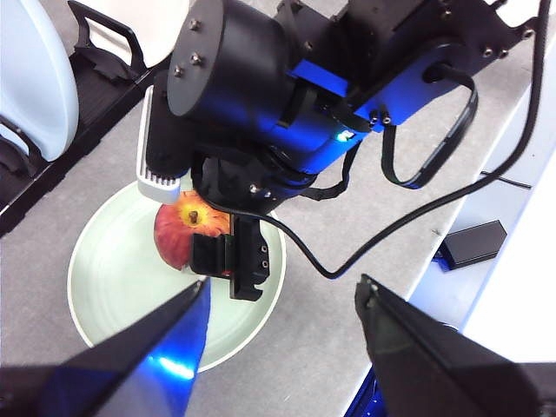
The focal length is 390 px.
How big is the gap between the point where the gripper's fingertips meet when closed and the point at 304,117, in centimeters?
8.8

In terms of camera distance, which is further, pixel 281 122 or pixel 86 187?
pixel 86 187

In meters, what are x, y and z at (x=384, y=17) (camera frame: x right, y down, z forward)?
(0.040, -0.077, 0.159)

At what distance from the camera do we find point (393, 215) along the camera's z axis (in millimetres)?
398

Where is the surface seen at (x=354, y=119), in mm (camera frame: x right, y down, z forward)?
(33, -42, 187)

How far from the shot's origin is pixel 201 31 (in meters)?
0.169

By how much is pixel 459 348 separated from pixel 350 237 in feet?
1.009

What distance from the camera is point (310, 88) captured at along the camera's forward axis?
0.581 ft

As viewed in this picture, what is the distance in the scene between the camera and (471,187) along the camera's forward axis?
25.1cm

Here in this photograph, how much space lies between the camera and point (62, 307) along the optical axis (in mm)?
378

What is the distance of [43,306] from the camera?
1.243 feet

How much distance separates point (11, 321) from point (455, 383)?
425 mm

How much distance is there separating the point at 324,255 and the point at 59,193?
29.6 cm

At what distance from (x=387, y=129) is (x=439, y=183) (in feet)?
0.783

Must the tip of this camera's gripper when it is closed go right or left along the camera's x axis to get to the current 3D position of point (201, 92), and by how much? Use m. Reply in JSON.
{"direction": "left", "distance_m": 0.034}

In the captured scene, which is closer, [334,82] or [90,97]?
[334,82]

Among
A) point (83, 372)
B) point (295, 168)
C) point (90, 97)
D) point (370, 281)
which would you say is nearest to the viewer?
point (83, 372)

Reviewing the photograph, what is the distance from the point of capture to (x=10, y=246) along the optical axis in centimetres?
40.9

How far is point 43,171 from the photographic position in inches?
16.52

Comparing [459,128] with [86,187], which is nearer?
[459,128]

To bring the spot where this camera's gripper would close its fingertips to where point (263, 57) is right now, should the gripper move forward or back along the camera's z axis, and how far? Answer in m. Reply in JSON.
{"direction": "forward", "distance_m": 0.032}

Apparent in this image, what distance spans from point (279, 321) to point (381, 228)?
5.33 inches

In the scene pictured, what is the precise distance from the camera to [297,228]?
0.398 metres

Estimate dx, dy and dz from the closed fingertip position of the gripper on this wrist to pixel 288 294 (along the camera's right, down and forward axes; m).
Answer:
(0.004, 0.053, 0.237)

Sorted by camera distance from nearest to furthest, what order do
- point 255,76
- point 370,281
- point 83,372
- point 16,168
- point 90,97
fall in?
point 83,372
point 370,281
point 255,76
point 16,168
point 90,97

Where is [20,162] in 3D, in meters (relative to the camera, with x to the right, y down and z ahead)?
(-0.285, -0.051, 0.427)

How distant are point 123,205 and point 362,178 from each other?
0.248 metres
